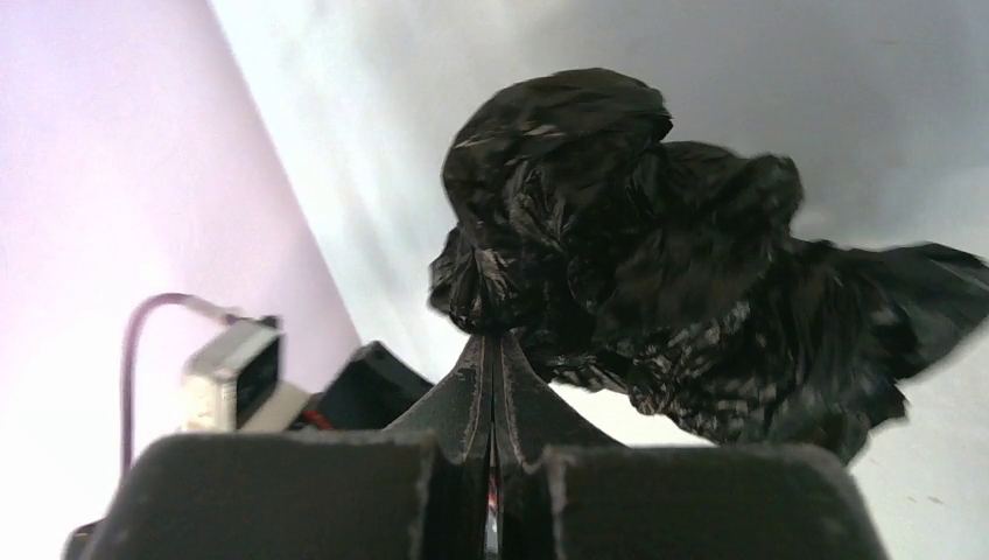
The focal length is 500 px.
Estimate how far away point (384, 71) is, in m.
0.419
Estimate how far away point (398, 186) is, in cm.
48.7
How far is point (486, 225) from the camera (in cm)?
13.0
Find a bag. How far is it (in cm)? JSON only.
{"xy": [630, 233], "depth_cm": 13.0}
